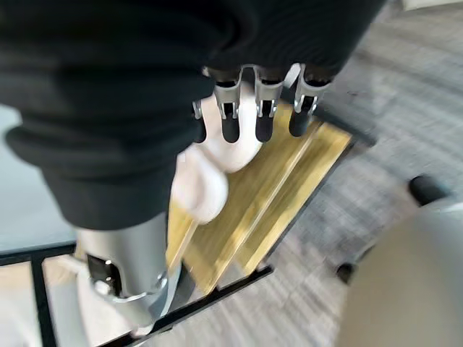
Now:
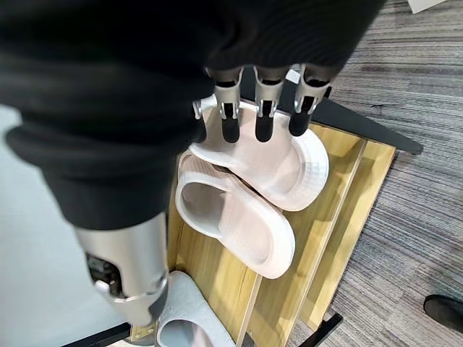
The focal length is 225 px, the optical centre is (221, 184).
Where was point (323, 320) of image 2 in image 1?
[257, 268]
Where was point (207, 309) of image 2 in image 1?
hidden
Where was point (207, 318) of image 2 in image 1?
hidden
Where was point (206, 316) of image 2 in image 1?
hidden
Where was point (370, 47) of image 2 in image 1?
hidden
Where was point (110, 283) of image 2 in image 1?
on the gripper
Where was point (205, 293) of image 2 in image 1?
hidden
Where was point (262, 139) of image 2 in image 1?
on the gripper
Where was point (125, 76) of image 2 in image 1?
on the gripper
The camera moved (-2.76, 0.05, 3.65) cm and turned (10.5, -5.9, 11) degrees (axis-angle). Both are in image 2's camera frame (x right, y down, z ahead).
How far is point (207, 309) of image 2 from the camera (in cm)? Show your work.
Match in image 1: hidden, so can't triangulate
Depth ≈ 37.7 cm
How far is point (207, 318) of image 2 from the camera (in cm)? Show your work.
Match in image 1: hidden, so can't triangulate
Depth ≈ 36.1 cm
